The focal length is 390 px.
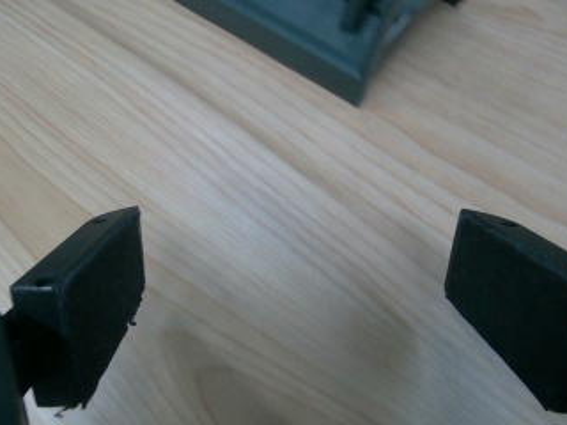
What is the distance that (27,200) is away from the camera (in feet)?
0.41

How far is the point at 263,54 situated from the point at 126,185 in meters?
0.09

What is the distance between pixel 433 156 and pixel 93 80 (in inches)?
5.55

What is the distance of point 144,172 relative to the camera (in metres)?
0.14

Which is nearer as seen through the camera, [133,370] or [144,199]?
[133,370]

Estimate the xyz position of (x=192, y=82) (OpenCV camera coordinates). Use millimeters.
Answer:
(-39, -55, 160)

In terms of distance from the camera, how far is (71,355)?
0.199ft

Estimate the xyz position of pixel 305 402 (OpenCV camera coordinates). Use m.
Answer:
(0.006, 0.051, 0.103)

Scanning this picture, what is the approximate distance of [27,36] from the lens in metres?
0.17

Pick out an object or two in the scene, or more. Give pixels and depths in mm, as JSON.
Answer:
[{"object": "basket", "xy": [325, 45], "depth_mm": 153}]

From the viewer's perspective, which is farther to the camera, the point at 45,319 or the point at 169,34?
the point at 169,34

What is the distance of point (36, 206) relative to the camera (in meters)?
0.12

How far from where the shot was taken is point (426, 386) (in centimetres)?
10.8

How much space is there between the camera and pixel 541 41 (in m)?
0.19

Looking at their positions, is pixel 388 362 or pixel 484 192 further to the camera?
pixel 484 192

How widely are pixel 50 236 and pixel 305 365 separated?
0.09m

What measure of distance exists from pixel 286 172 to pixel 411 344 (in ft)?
0.23

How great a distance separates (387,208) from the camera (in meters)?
0.14
